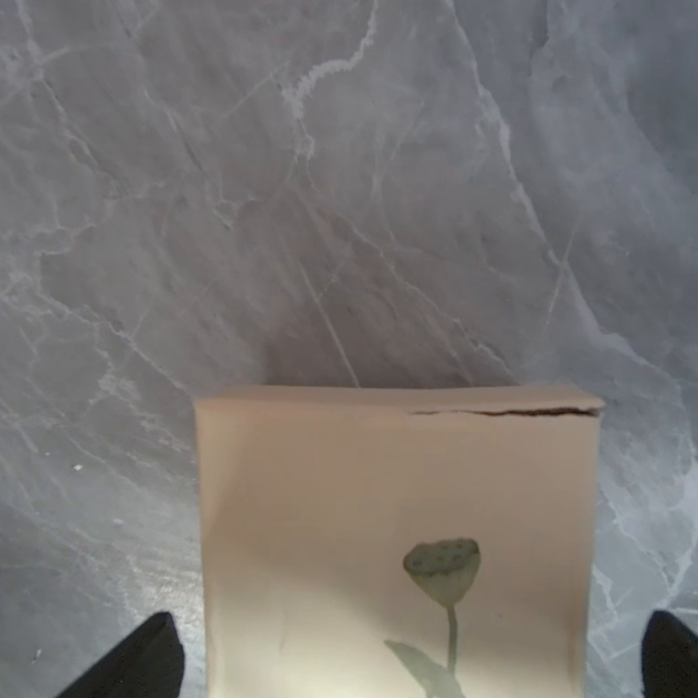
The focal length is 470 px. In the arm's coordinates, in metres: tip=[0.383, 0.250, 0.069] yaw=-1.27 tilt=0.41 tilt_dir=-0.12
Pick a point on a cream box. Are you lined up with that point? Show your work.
Cream box: pixel (393, 483)
Where the gripper would land: (406, 613)
Error right in the image ≈ -0.003 m
Error up in the image ≈ 0.027 m
Image right, in the arm's axes = (cos(yaw), sin(yaw)) = (cos(-1.27), sin(-1.27)) = (0.296, -0.955)
Image up, in the arm's axes = (-sin(yaw), cos(yaw)) = (0.955, 0.296)
Move = error right × image right + error up × image up = -0.003 × (0.296, -0.955) + 0.027 × (0.955, 0.296) = (0.025, 0.011) m
Goal = tip + move = (0.383, 0.250) + (0.025, 0.011) = (0.408, 0.261) m
Distance to move = √(0.025² + 0.011²) = 0.027 m
Lined up (within 0.02 m)? 0.027 ≥ 0.02, so no
